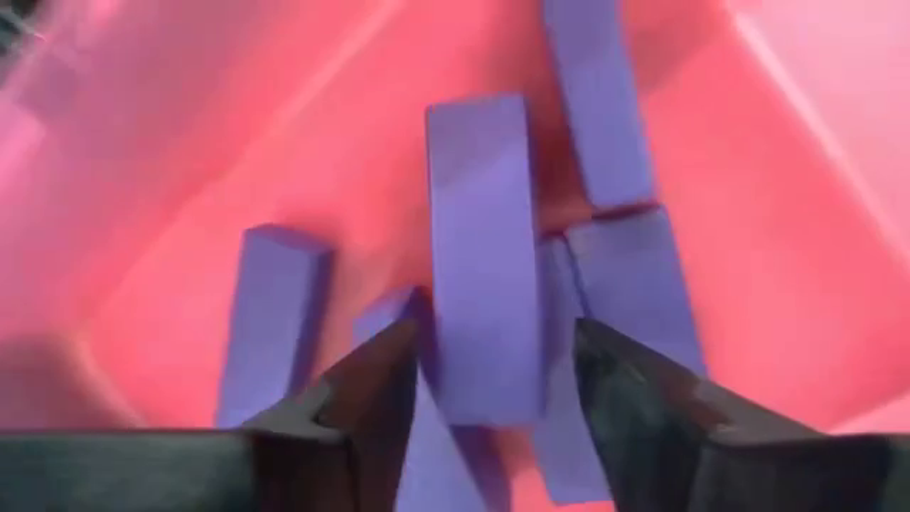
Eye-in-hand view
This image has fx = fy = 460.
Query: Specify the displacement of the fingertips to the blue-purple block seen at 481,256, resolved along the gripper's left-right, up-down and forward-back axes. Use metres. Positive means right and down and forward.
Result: -0.005, -0.021, -0.001
